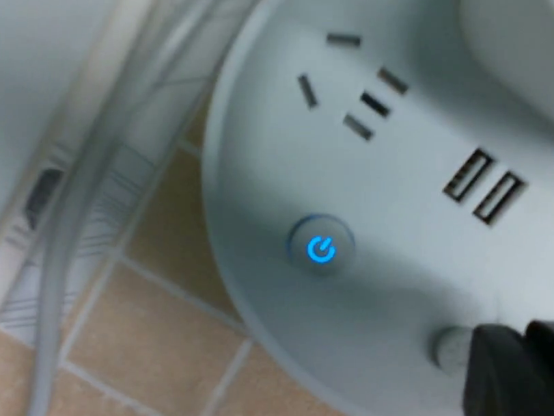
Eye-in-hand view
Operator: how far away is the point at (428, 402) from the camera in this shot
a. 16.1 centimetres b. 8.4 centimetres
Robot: a
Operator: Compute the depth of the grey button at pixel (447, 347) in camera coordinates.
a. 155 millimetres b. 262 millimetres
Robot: a
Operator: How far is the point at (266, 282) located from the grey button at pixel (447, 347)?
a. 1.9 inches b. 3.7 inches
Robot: a
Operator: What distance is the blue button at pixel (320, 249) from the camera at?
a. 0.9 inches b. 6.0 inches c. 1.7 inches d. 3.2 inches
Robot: b
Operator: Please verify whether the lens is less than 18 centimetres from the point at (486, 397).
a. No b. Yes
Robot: b
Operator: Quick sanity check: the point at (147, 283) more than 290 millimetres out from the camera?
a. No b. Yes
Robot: a
